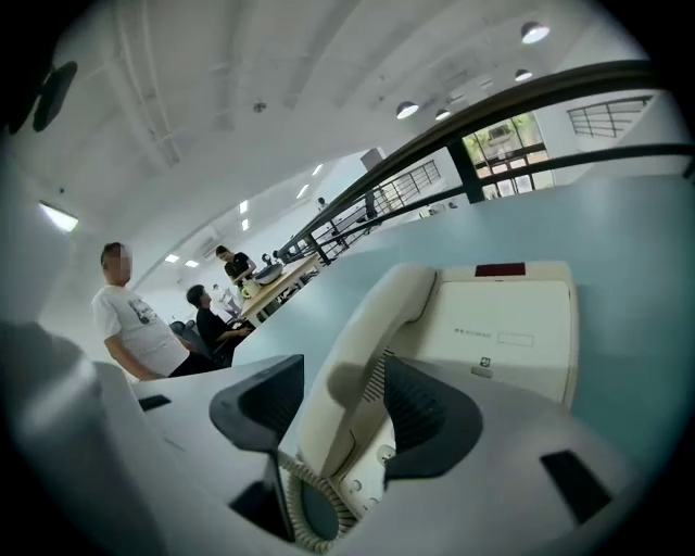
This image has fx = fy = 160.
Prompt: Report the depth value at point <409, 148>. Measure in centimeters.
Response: about 50.1 cm

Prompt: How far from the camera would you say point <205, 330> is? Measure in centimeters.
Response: about 133.8 cm

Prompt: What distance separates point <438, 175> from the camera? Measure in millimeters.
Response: about 6116 mm

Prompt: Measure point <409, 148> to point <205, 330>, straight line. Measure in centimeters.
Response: about 216.1 cm

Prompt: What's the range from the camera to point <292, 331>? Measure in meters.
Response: about 0.424 m

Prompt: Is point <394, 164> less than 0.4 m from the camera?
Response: no

